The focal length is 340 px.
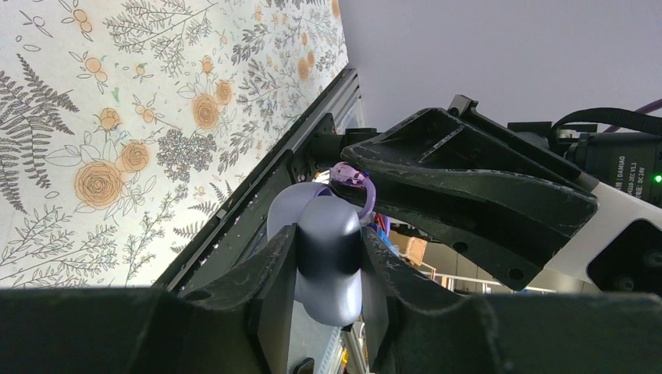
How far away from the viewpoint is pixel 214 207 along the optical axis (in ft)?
1.356

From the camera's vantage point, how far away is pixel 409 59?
2.582 feet

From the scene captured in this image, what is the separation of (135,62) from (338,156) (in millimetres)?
359

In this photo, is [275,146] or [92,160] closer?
[92,160]

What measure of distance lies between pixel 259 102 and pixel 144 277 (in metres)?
0.279

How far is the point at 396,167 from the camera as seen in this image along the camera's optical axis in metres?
0.157

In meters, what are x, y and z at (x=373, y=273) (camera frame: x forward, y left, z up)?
(0.100, -0.012, -0.025)

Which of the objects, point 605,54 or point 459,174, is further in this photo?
point 605,54

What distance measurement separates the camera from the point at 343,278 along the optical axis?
13.7 cm

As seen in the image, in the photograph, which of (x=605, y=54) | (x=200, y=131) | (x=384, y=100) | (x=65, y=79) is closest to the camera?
(x=65, y=79)

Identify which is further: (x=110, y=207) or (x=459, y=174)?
(x=110, y=207)

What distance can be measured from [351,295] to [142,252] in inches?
10.51

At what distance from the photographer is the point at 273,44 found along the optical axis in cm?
51.1

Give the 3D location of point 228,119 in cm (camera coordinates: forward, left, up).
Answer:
(42.7, 13.3, 9.1)

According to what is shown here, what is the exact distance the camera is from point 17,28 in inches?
9.01

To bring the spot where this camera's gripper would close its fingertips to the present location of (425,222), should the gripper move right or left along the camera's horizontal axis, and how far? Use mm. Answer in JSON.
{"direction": "right", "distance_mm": 51}

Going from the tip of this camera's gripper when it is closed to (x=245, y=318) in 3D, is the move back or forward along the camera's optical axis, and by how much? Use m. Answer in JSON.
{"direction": "back", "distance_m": 0.082}

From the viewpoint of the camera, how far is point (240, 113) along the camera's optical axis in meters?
0.448

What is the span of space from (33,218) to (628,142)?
0.415 meters

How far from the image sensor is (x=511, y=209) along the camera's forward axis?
0.552ft

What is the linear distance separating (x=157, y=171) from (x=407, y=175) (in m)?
0.277

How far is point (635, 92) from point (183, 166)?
2.820 ft

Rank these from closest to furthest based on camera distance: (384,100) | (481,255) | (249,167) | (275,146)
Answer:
1. (481,255)
2. (249,167)
3. (275,146)
4. (384,100)

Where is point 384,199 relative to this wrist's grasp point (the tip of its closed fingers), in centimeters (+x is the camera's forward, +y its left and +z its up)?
(2.2, -2.9, 1.4)

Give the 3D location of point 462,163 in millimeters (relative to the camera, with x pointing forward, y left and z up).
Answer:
(188, -73, 15)

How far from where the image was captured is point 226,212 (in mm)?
439

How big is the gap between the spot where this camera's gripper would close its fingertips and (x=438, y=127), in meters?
0.100
